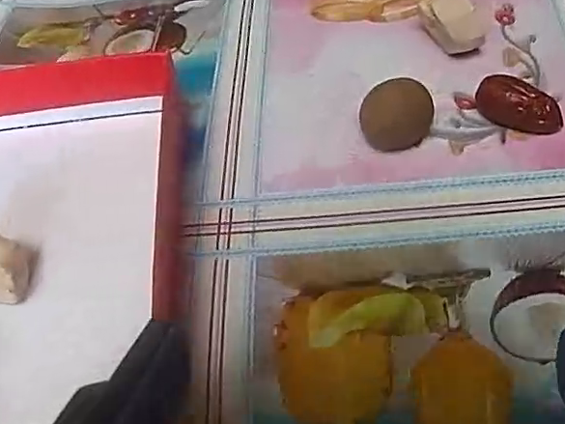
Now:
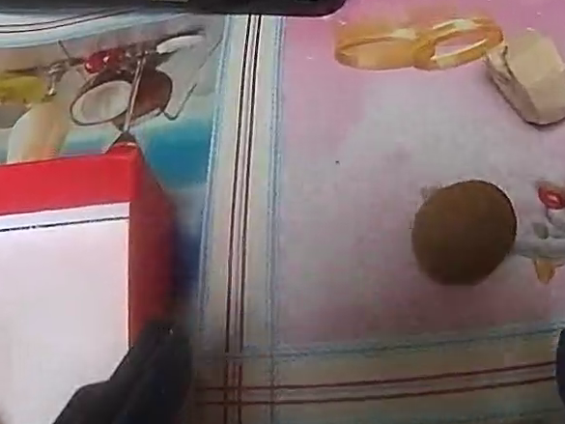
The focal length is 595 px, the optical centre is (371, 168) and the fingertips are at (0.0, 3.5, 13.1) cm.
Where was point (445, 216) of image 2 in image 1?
[383, 105]
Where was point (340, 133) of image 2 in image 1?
[311, 61]
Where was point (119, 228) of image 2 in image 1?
[153, 117]
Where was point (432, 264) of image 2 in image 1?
[373, 139]
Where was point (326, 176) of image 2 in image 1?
[300, 87]
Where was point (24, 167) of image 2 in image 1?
[79, 66]
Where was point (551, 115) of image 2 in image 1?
[465, 45]
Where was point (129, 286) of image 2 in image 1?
[160, 154]
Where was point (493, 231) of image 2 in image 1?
[418, 114]
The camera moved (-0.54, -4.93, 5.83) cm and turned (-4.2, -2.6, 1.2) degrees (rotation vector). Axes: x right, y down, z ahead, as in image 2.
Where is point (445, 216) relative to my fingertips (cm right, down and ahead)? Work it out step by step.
In image 1: (383, 105)
Lens distortion: small
Corrected for the turn = (383, 105) rotated by (4.2, 2.6, -1.2) degrees = (409, 60)
Shift in y = 60 - 216 = -156 px
Pixels from centre = 60 - 168 = -108 px
Depth = (focal length × move down - pixels from centre × move ahead) / shift = (595 × (-4.93) - (-108) × 5.83) / (-156) = (-2933.35 - (-629.64)) / (-156) = -2303.71 / (-156) = 14.8 cm
Right of the camera = (x - centre x) × depth / focal length = (445 - 371) × 14.8 / 595 = 1.8 cm
Down from the camera = (y - centre y) × depth / focal length = (216 - 168) × 14.8 / 595 = 1.2 cm
From the fingertips = (right, down, depth) - fingertips = (1.8, 1.2, 14.8) - (0.0, 3.5, 13.1) = (1.8, -2.3, 1.7) cm
Would the fingertips close on that exact spot? no
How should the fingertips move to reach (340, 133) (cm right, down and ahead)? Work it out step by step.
In image 1: (311, 61)
Lens distortion: small
Corrected for the turn = (311, 61) rotated by (4.2, 2.6, -1.2) degrees = (335, 17)
Shift in y = 17 - 133 = -116 px
Pixels from centre = 17 - 168 = -151 px
Depth = (focal length × move down - pixels from centre × move ahead) / shift = (595 × (-4.93) - (-151) × 5.83) / (-116) = (-2933.35 - (-880.33)) / (-116) = -2053.02 / (-116) = 17.7 cm
Right of the camera = (x - centre x) × depth / focal length = (340 - 371) × 17.7 / 595 = -0.9 cm
Down from the camera = (y - centre y) × depth / focal length = (133 - 168) × 17.7 / 595 = -1.0 cm
From the fingertips = (right, down, depth) - fingertips = (-0.9, -1.0, 17.7) - (0.0, 3.5, 13.1) = (-0.9, -4.5, 4.6) cm
Would the fingertips close on that exact spot? no
